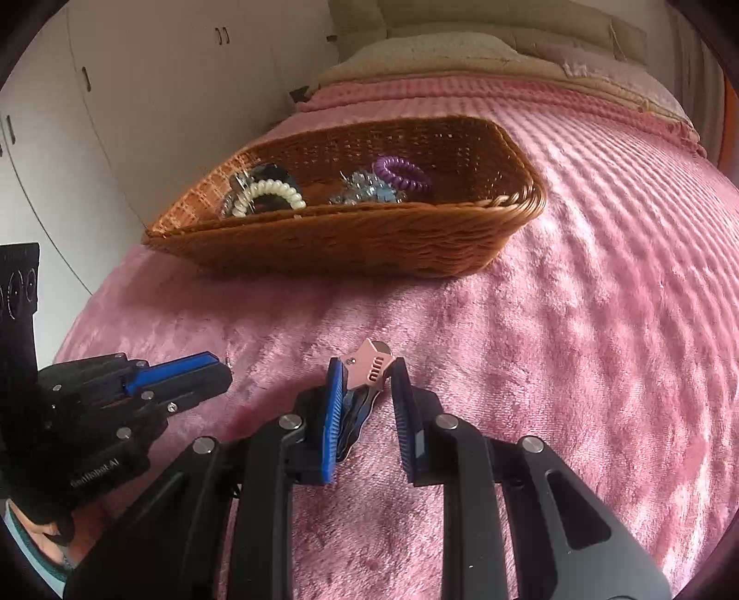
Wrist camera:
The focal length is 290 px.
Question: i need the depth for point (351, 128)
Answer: about 24.5 centimeters

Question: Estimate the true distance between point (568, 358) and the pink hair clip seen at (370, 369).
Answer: about 10.0 centimeters

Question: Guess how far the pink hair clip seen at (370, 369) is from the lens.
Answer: about 12.5 centimeters

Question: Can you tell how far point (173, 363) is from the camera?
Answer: about 12.8 centimeters

